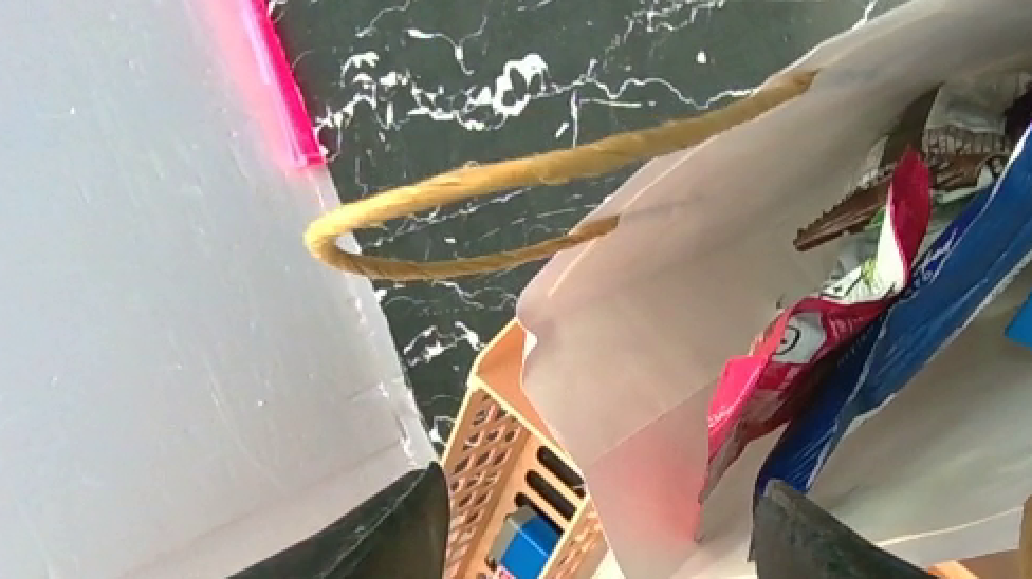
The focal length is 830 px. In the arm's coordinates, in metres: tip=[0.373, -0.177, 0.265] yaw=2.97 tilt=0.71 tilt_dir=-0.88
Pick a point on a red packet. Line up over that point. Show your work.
Red packet: pixel (794, 358)
Spot straight below the gripper: (712, 409)
Error right in the picture: about 0.012 m
Error up in the picture: about 0.009 m
Picture right, in the arm's axes = (cos(yaw), sin(yaw)) = (cos(2.97), sin(2.97)) = (-0.985, 0.171)
Picture up, in the arm's axes = (-sin(yaw), cos(yaw)) = (-0.171, -0.985)
Move = error right * picture right + error up * picture up = 0.012 * (-0.985, 0.171) + 0.009 * (-0.171, -0.985) = (-0.013, -0.007) m
New position = tip + move = (0.373, -0.177) + (-0.013, -0.007) = (0.360, -0.184) m
Distance to move = sqrt((-0.013)^2 + (-0.007)^2) = 0.015 m
Lined up to begin with (within 0.02 m)? 0.015 < 0.02, so yes
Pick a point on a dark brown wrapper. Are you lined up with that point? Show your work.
Dark brown wrapper: pixel (942, 157)
Spot straight below the gripper: (712, 409)
Error right in the picture: about 0.021 m
Error up in the picture: about 0.046 m
Picture right, in the arm's axes = (cos(yaw), sin(yaw)) = (cos(2.97), sin(2.97)) = (-0.985, 0.171)
Picture up, in the arm's axes = (-sin(yaw), cos(yaw)) = (-0.171, -0.985)
Move = error right * picture right + error up * picture up = 0.021 * (-0.985, 0.171) + 0.046 * (-0.171, -0.985) = (-0.029, -0.042) m
New position = tip + move = (0.373, -0.177) + (-0.029, -0.042) = (0.344, -0.219) m
Distance to move = sqrt((-0.029)^2 + (-0.042)^2) = 0.051 m
Lined up (within 0.02 m)? 0.051 >= 0.02, so no
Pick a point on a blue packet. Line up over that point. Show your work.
Blue packet: pixel (963, 263)
Spot straight below the gripper: (712, 409)
Error right in the picture: about 0.040 m
Error up in the picture: about 0.031 m
Picture right, in the arm's axes = (cos(yaw), sin(yaw)) = (cos(2.97), sin(2.97)) = (-0.985, 0.171)
Picture up, in the arm's axes = (-sin(yaw), cos(yaw)) = (-0.171, -0.985)
Move = error right * picture right + error up * picture up = 0.040 * (-0.985, 0.171) + 0.031 * (-0.171, -0.985) = (-0.045, -0.024) m
New position = tip + move = (0.373, -0.177) + (-0.045, -0.024) = (0.328, -0.201) m
Distance to move = sqrt((-0.045)^2 + (-0.024)^2) = 0.051 m
Lined up to begin with (within 0.02 m)? 0.051 >= 0.02, so no
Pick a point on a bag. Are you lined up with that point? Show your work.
Bag: pixel (646, 303)
Spot straight below the gripper: (712, 409)
Error right in the picture: about -0.048 m
Error up in the picture: about 0.002 m
Picture right, in the arm's axes = (cos(yaw), sin(yaw)) = (cos(2.97), sin(2.97)) = (-0.985, 0.171)
Picture up, in the arm's axes = (-sin(yaw), cos(yaw)) = (-0.171, -0.985)
Move = error right * picture right + error up * picture up = -0.048 * (-0.985, 0.171) + 0.002 * (-0.171, -0.985) = (0.047, -0.010) m
New position = tip + move = (0.373, -0.177) + (0.047, -0.010) = (0.420, -0.187) m
Distance to move = sqrt(0.047^2 + (-0.010)^2) = 0.048 m
Lined up (within 0.02 m)? 0.048 >= 0.02, so no
